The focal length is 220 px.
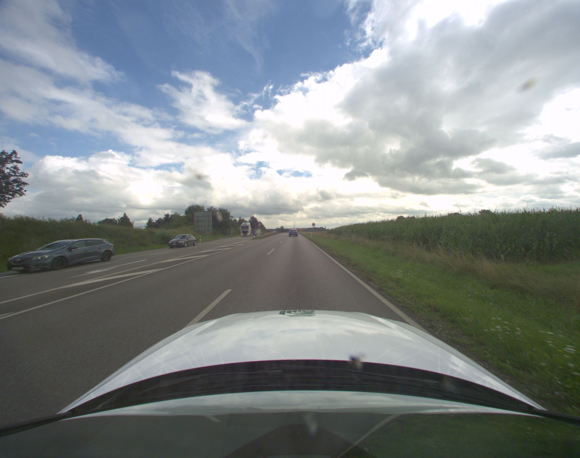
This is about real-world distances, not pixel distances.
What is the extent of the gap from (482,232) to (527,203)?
417 centimetres

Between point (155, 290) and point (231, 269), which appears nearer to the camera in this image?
point (155, 290)

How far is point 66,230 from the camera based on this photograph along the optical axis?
19.7 meters

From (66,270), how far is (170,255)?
5217mm

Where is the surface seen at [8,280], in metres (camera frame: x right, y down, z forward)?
(-10.85, 1.99, 8.24)

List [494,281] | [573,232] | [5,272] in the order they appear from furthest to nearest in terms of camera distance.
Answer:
[5,272] → [573,232] → [494,281]

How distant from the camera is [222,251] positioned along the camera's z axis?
1638cm

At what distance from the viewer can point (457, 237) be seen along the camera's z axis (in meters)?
9.12

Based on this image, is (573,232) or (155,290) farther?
(573,232)

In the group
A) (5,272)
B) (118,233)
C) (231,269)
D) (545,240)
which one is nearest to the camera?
(231,269)

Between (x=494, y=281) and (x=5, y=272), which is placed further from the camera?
(x=5, y=272)

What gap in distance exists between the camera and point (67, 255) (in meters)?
11.0

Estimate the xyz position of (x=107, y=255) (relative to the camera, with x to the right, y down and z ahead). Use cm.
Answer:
(-1155, 168, 1343)

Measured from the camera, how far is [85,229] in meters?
22.2

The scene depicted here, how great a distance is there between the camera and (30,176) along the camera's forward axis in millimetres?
16579

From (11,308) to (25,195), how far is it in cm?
1887

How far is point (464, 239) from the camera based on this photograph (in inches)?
404

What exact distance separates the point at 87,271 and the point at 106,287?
17.2 ft

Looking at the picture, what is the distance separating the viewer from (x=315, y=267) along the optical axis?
343 inches

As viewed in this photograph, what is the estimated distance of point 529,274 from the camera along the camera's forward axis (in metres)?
5.34

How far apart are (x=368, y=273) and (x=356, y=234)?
49.9ft

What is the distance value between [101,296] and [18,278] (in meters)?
7.00

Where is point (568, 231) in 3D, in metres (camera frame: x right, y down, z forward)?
(11.57, 0.14, 9.16)
